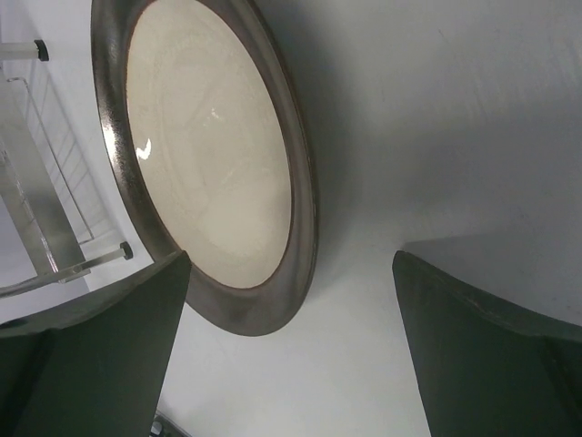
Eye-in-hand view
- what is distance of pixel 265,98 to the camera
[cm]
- ~17.2cm.
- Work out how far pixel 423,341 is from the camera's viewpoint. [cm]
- ~11.8cm.
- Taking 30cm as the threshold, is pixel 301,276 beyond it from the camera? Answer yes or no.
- No.
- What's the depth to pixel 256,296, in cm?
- ~20.8cm.
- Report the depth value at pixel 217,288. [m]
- ~0.243m.
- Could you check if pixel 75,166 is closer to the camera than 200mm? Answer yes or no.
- No.
